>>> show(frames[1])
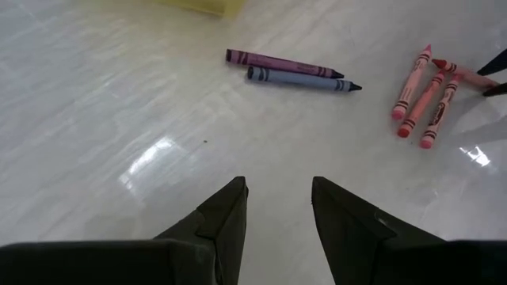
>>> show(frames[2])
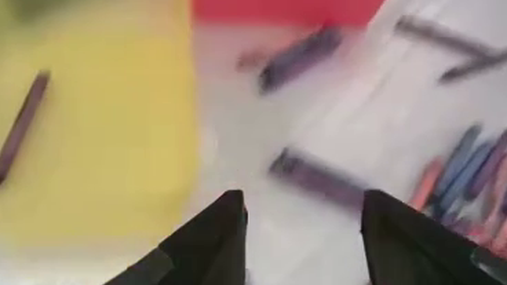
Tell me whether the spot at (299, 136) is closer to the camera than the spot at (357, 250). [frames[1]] No.
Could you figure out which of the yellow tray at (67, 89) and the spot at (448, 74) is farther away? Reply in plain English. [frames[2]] The spot at (448, 74), it's more distant.
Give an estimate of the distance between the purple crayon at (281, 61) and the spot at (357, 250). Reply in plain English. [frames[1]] roughly 14.5cm
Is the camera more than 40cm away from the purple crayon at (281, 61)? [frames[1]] No.
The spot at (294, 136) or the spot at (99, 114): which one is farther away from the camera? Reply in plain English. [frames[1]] That's the spot at (294, 136).
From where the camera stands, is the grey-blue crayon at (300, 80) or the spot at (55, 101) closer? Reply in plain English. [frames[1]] I'd say the spot at (55, 101).
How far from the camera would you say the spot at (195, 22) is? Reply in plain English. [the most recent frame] Roughly 37.7cm.
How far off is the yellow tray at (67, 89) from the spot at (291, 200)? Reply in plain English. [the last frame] approx 17.6cm
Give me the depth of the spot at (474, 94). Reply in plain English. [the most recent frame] Somewhere near 38.6cm.
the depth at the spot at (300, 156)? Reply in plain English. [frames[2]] The depth is 31.9cm.
